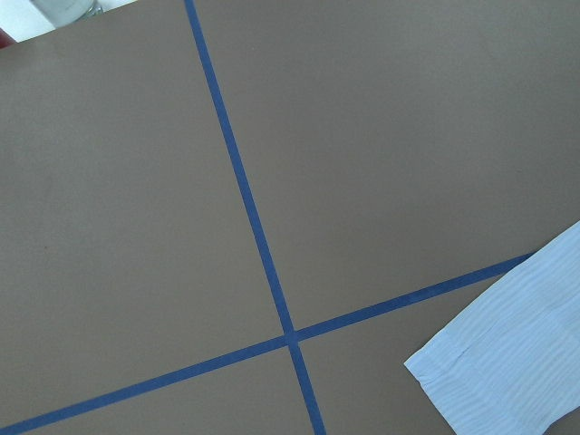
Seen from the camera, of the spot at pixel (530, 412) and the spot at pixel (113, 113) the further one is the spot at pixel (113, 113).
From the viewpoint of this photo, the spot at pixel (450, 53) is 432 millimeters away.
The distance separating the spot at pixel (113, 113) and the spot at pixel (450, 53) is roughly 357 millimeters.
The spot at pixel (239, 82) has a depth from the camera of 443 millimeters.
